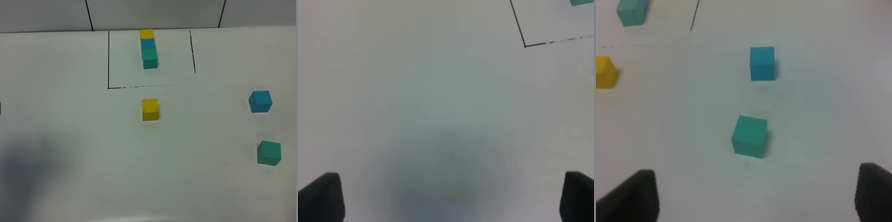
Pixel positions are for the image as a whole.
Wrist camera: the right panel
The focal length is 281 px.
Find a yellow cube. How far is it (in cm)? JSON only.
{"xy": [605, 72], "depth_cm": 47.9}
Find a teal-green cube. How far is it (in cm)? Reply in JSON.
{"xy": [749, 136], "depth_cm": 36.4}
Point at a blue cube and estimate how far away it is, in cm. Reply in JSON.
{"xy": [762, 63], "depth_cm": 45.0}
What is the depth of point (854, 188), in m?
0.360
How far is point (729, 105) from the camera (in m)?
0.453
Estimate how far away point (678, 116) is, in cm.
44.4
